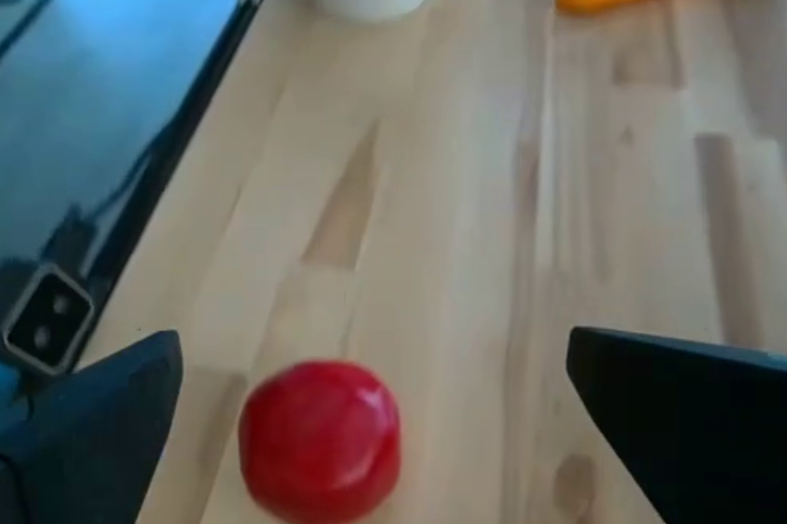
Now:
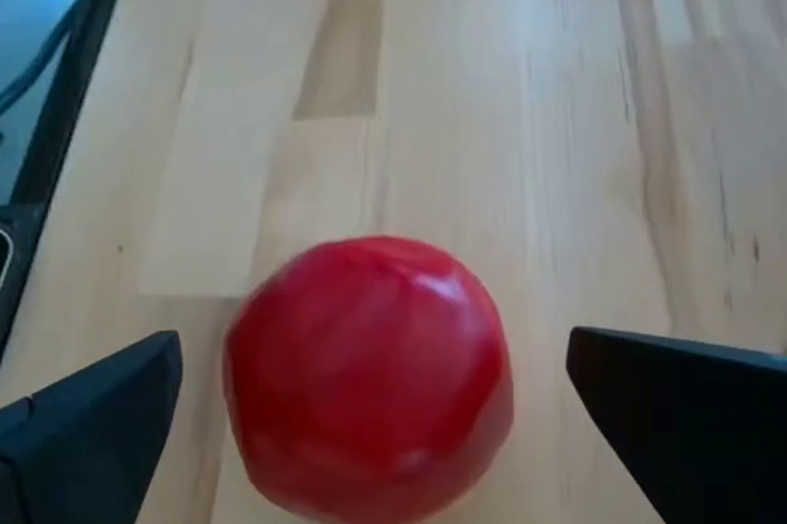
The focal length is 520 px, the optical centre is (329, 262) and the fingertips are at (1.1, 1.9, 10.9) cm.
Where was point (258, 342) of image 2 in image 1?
[265, 414]
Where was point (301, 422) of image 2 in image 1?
[283, 462]
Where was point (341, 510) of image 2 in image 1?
[296, 505]
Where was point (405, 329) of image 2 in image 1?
[346, 418]
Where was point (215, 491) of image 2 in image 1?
[210, 491]
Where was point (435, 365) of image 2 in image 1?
[360, 439]
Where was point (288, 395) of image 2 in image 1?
[279, 447]
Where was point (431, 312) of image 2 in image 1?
[362, 410]
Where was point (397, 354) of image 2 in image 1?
[341, 429]
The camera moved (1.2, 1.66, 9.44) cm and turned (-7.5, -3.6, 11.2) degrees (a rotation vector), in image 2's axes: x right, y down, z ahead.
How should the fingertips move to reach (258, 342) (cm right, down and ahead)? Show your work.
In image 1: (265, 414)
Lens distortion: small
Corrected for the turn = (265, 414) rotated by (7.5, 3.6, -11.2) degrees = (322, 348)
Parallax in x = 322 - 258 = 64 px
Pixels from centre = 322 - 329 = -7 px
Depth = (focal length * move right - pixels from centre * move ahead) / parallax = (520 * 1.2 - (-7) * 9.44) / 64 = (624 - (-66.08)) / 64 = 690.08 / 64 = 10.8 cm
Right of the camera = (x - centre x) * depth / focal length = (258 - 329) * 10.8 / 520 = -1.5 cm
Down from the camera = (y - centre y) * depth / focal length = (342 - 262) * 10.8 / 520 = 1.7 cm
From the fingertips = (right, down, depth) - fingertips = (-1.5, 1.7, 10.8) - (1.1, 1.9, 10.9) = (-2.6, -0.2, -0.1) cm
Between the fingers? maybe
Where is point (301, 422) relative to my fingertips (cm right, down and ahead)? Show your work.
In image 1: (283, 462)
Lens distortion: small
Corrected for the turn = (283, 462) rotated by (7.5, 3.6, -11.2) degrees = (348, 389)
Parallax in x = 348 - 301 = 47 px
Pixels from centre = 348 - 329 = 19 px
Depth = (focal length * move right - pixels from centre * move ahead) / parallax = (520 * 1.2 - 19 * 9.44) / 47 = (624 - 179.36) / 47 = 444.64 / 47 = 9.5 cm
Right of the camera = (x - centre x) * depth / focal length = (301 - 329) * 9.5 / 520 = -0.5 cm
Down from the camera = (y - centre y) * depth / focal length = (422 - 262) * 9.5 / 520 = 2.9 cm
From the fingertips = (right, down, depth) - fingertips = (-0.5, 2.9, 9.5) - (1.1, 1.9, 10.9) = (-1.6, 1.0, -1.4) cm
Between the fingers? yes
